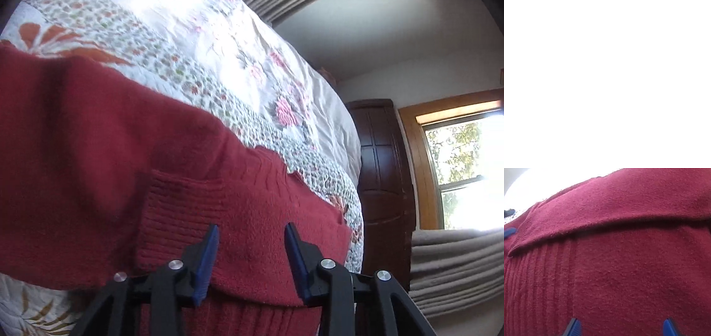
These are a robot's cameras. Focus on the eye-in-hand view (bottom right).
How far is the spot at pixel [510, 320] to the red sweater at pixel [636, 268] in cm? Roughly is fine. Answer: 25
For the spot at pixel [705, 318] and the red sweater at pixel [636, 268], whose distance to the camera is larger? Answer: red sweater at pixel [636, 268]
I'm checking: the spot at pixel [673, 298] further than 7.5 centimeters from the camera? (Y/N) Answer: Y
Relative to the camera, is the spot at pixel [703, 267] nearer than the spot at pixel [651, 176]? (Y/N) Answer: Y
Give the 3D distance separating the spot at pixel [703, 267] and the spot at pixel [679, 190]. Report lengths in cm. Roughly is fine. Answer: 12
